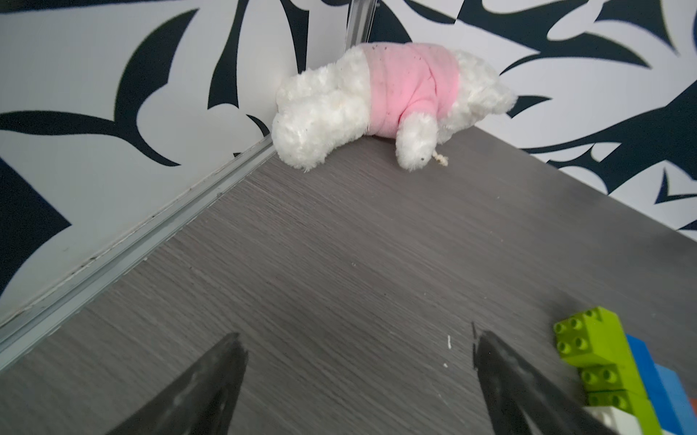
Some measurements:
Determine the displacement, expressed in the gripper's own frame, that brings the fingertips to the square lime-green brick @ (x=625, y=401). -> Right: 20.4 cm, down: 11.7 cm, forward: 4.0 cm
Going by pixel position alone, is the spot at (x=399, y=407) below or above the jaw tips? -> Below
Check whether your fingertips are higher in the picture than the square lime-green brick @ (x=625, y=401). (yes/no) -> Yes
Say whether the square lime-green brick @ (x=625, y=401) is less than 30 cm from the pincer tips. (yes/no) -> Yes
